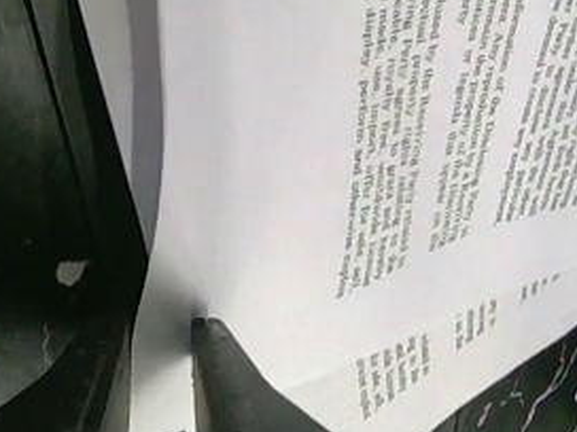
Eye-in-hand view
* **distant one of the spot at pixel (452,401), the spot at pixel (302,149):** The spot at pixel (452,401).
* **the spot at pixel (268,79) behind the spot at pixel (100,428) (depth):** 2.2 in.
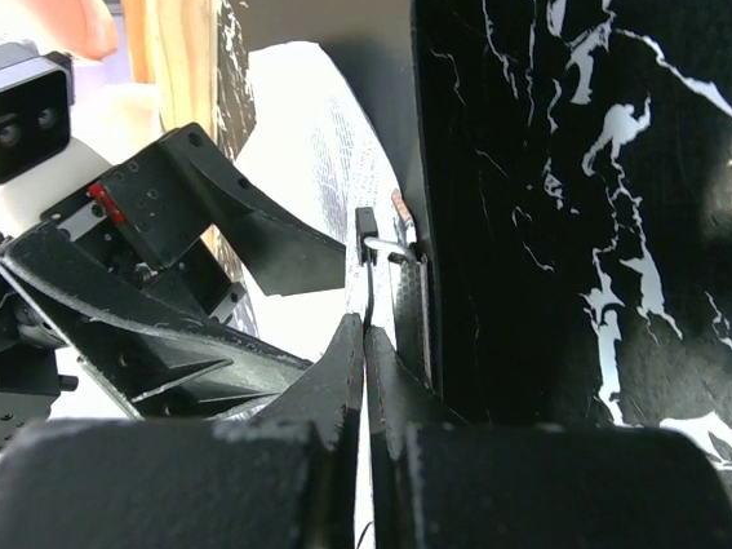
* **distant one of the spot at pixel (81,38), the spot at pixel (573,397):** The spot at pixel (81,38).
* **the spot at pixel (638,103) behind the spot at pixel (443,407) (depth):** 1.2 in.
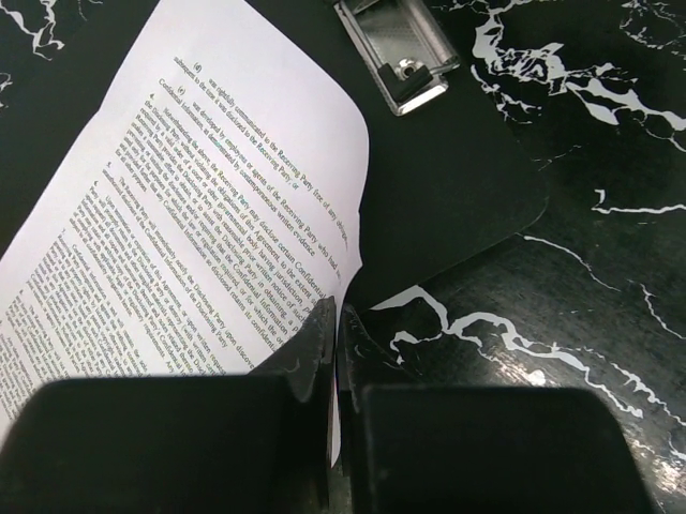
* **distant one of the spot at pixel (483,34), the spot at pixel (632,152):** The spot at pixel (483,34).
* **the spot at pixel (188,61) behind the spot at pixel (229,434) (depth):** 8.5 in.
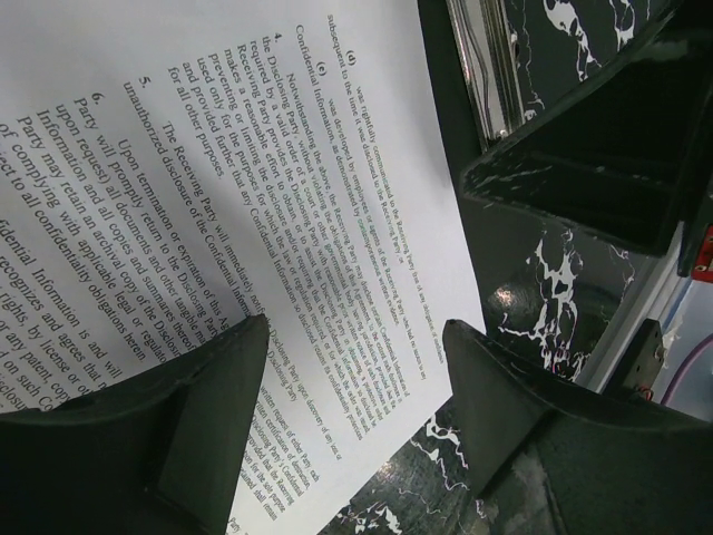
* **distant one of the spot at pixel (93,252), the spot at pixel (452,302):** The spot at pixel (452,302).
